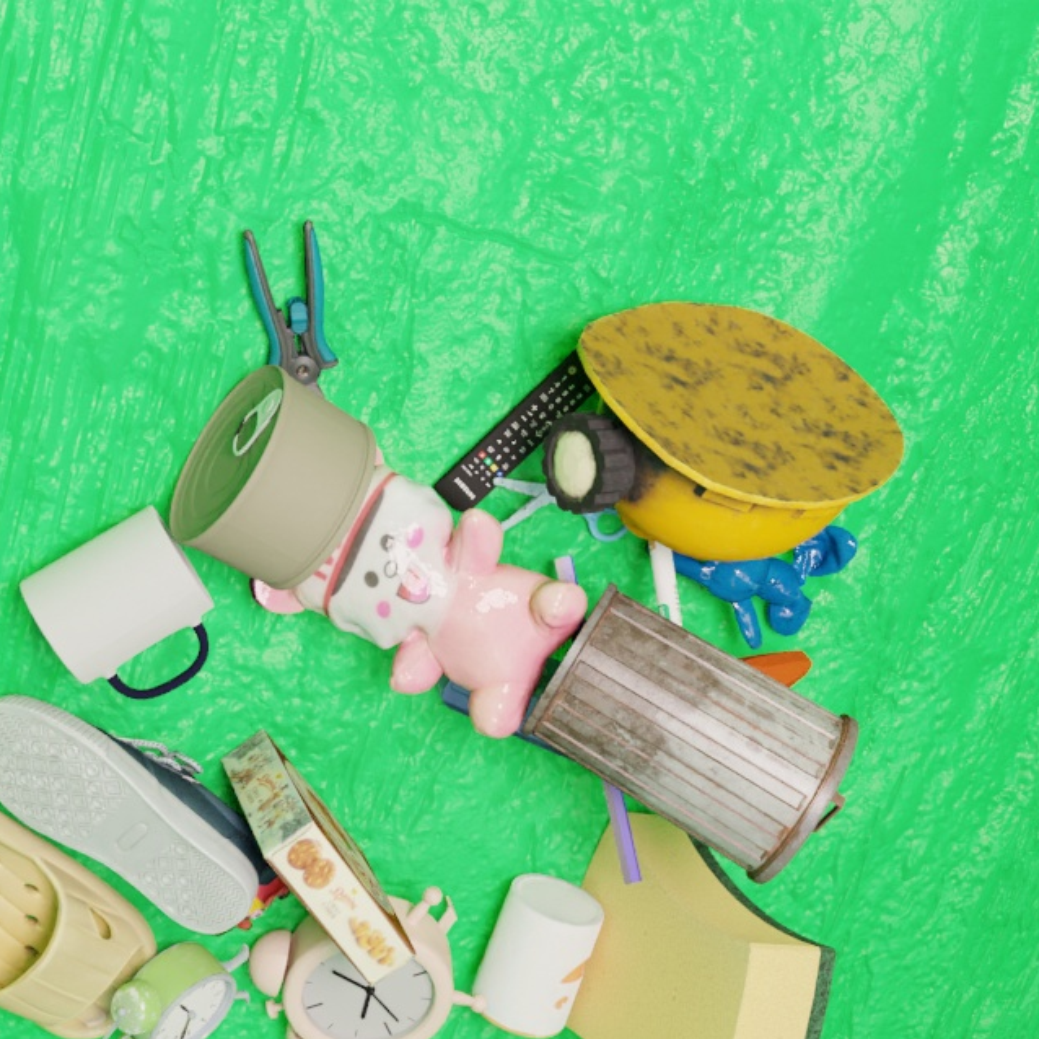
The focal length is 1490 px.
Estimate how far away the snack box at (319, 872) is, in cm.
106.5
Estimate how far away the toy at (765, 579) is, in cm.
115.9
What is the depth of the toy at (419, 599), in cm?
101.7
